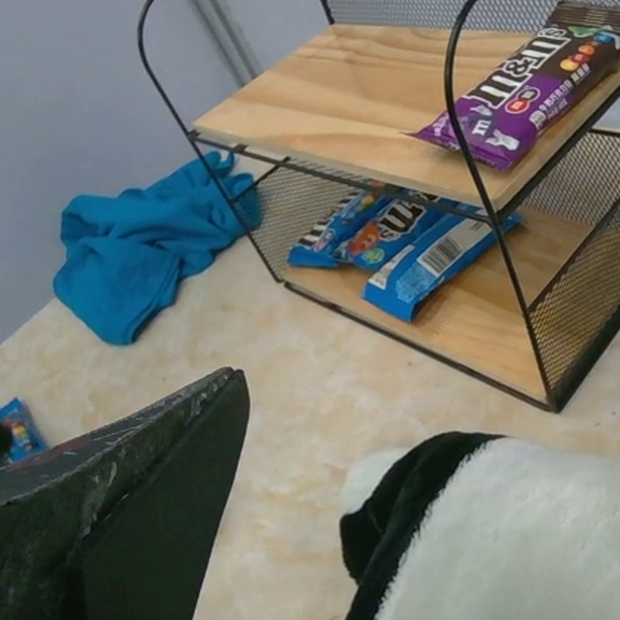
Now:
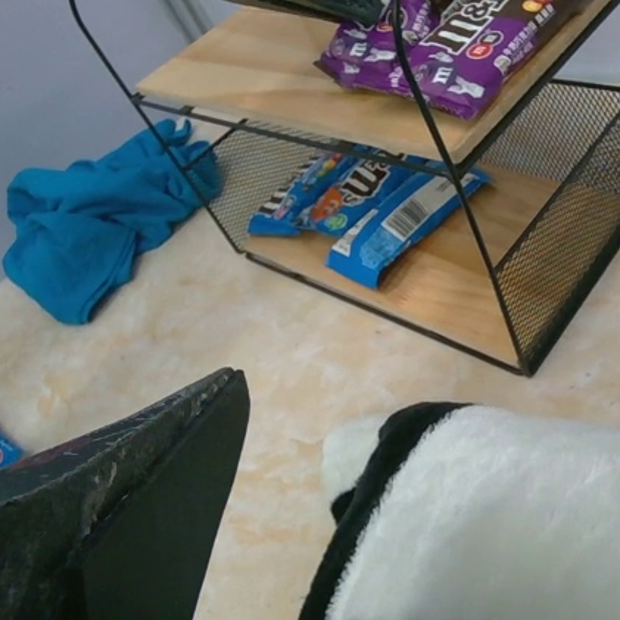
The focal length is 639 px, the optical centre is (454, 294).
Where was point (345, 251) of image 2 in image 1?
[381, 284]
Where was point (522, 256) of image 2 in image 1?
[554, 297]
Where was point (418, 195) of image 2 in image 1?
[453, 233]
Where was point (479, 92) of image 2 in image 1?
[514, 144]
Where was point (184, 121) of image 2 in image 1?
[229, 154]
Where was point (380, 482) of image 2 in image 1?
[419, 508]
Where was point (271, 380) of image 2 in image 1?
[306, 407]
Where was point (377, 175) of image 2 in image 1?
[414, 213]
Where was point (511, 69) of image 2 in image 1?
[546, 124]
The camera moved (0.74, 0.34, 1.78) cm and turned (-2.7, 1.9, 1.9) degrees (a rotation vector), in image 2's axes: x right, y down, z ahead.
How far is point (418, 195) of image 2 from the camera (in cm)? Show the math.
Match in image 1: (453, 233)
Lens distortion: small
With the camera's turn undone = (453, 233) rotated by (2.7, -1.9, -1.9) degrees = (429, 203)
Parallax in x = 429 - 418 = 11 px
Pixels from centre = 429 - 454 = -25 px
Depth = (focal length × move right - pixels from centre × move ahead) / parallax = (639 × 0.74 - (-25) × 1.78) / 11 = (472.86 - (-44.5)) / 11 = 517.36 / 11 = 47.0 cm
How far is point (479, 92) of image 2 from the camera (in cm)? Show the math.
Match in image 1: (514, 144)
Lens distortion: small
With the camera's turn undone = (514, 144) rotated by (2.7, -1.9, -1.9) degrees = (488, 111)
Parallax in y = 111 - 92 = 19 px
Pixels from centre = 111 - 294 = -183 px
Depth = (focal length × move down - pixels from centre × move ahead) / parallax = (639 × 0.34 - (-183) × 1.78) / 19 = (217.26 - (-325.74)) / 19 = 543 / 19 = 28.6 cm
